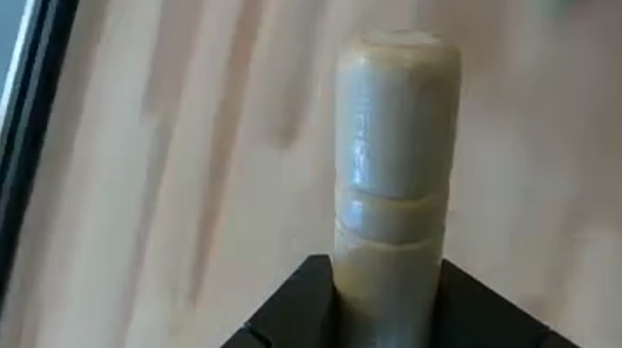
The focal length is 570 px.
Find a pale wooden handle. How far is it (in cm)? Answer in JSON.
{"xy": [394, 138], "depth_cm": 8.0}
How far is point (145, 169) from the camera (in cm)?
37.3
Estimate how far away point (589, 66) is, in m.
0.319
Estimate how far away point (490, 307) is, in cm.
8.3
